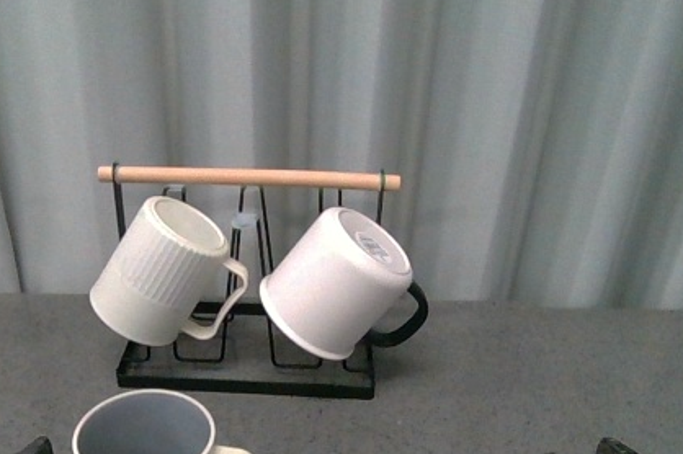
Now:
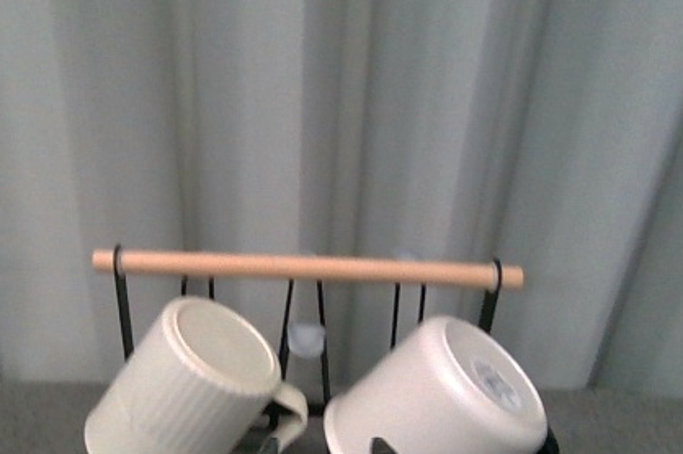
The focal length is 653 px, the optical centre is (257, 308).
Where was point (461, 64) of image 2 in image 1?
[369, 37]
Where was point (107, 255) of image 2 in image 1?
[107, 168]
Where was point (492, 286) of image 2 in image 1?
[378, 188]
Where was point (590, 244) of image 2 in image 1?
[480, 179]
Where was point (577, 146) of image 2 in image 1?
[465, 102]
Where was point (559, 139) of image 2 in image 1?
[453, 97]
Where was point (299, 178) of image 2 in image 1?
[253, 125]
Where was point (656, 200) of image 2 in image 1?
[528, 144]
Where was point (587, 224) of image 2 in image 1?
[477, 163]
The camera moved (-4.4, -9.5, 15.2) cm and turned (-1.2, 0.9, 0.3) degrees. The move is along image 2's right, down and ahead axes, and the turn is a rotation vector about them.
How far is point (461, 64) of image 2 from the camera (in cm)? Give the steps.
In image 1: (369, 37)
Lens distortion: small
Without the rotation = (369, 37) rotated by (1.2, -0.9, -0.3) degrees = (358, 21)
Parallax in x = 358 - 461 = -103 px
Pixels from centre = 358 - 257 = 101 px
Depth = (focal length · move right - pixels from centre · move ahead) / parallax = (653 · (-4.4) - 101 · 15.2) / (-103) = (-2873.2 - 1535.2) / (-103) = -4408.4 / (-103) = 42.8 cm
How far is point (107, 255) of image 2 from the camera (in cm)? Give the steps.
In image 1: (107, 168)
Lens distortion: small
Without the rotation = (107, 168) rotated by (1.2, -0.9, -0.3) degrees = (95, 154)
Parallax in y = 154 - 255 = -101 px
Pixels from centre = 154 - 308 = -154 px
Depth = (focal length · move down - pixels from centre · move ahead) / parallax = (653 · (-9.5) - (-154) · 15.2) / (-101) = (-6203.5 - (-2340.8)) / (-101) = -3862.7 / (-101) = 38.2 cm
